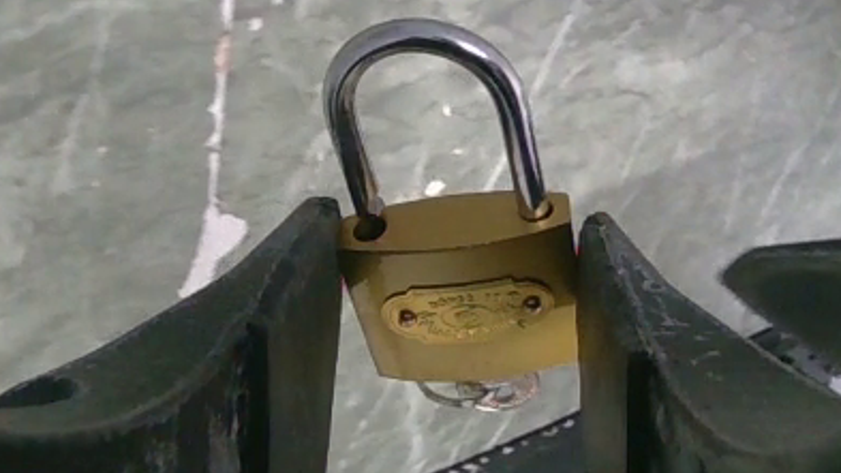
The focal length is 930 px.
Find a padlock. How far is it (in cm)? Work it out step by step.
Pixel: (459, 260)
Opposite edges: (354, 212), (558, 192)
Apparent size = √((558 - 354)² + (212 - 192)²) = 205 px
Real size ≈ 3.2 cm
Distance = focal length × real size / apparent size = 930 × 3.2 / 205 = 14.5 cm
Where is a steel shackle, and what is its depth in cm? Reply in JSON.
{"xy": [441, 39], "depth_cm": 13.1}
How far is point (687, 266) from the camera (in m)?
0.468
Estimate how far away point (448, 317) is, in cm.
14.8
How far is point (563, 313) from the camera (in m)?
0.149
